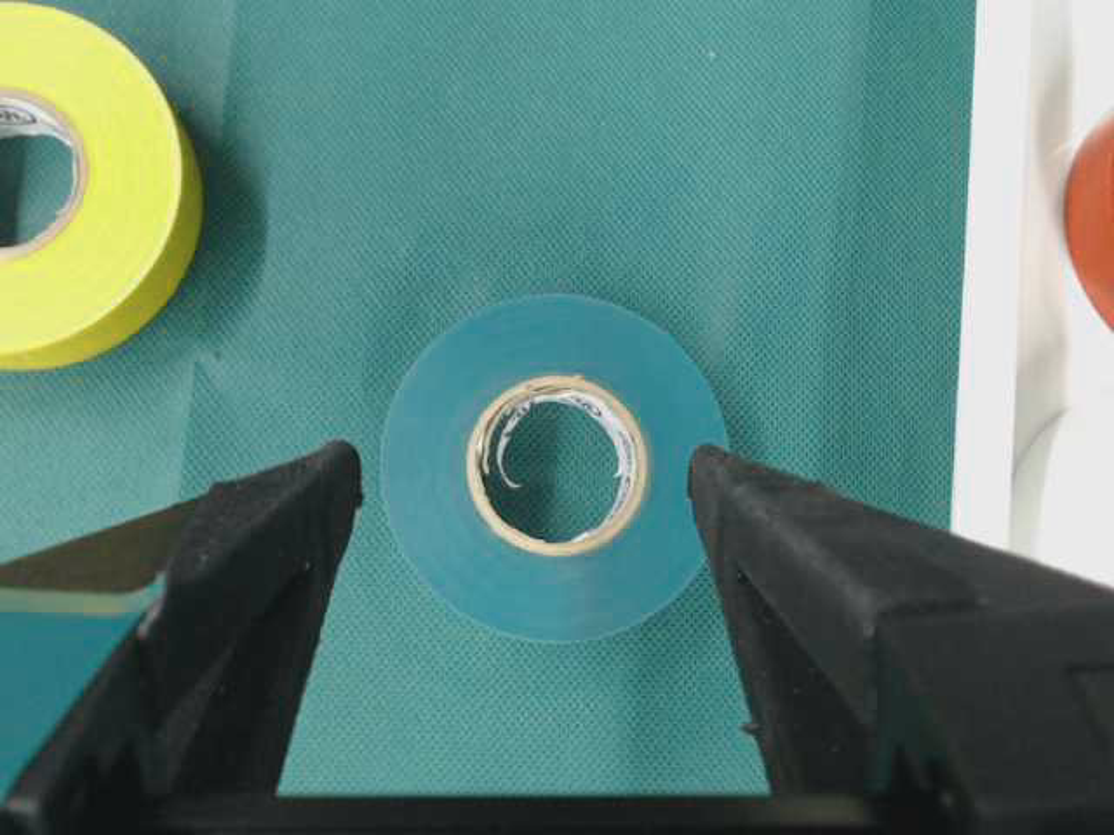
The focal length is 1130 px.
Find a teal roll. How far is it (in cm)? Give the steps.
Position in the image: (554, 576)
Opposite edges: (518, 635), (579, 297)
Size in pixels = √((579 − 518)² + (635 − 297)²) = 343 px
Real size ≈ 7.0 cm
Depth = focal length × real size / size in pixels = 1130 × 7.0 / 343 = 23.1 cm
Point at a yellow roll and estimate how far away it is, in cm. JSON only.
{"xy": [89, 192], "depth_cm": 22.8}
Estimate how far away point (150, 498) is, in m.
0.238
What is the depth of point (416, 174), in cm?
25.3
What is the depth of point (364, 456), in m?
0.244
